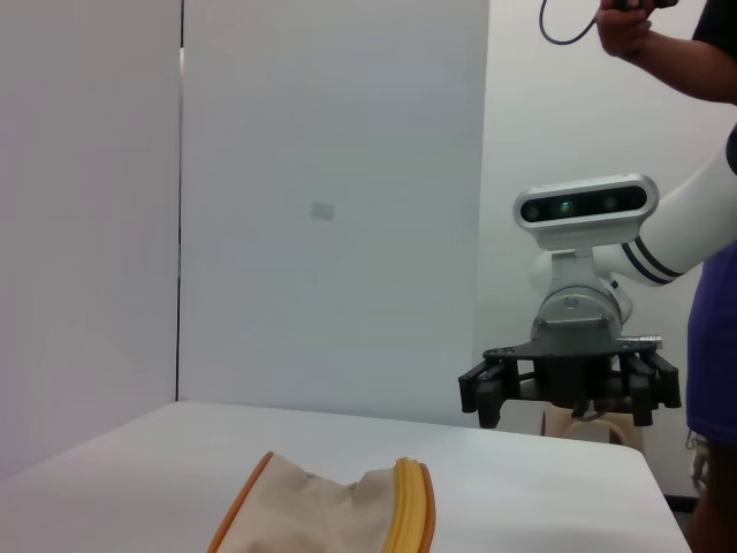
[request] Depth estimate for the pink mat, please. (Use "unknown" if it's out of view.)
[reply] unknown
[request] Who's closer to the camera, the spot at (x=320, y=275) or the spot at (x=17, y=393)?
[reply] Closer: the spot at (x=17, y=393)
[request] Where in the image do you see a person, and how far from the camera (in millimetres)? (Use "unknown" if it's out of view.)
[reply] (x=707, y=346), 1132 mm
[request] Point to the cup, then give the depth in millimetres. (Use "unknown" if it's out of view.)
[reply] unknown
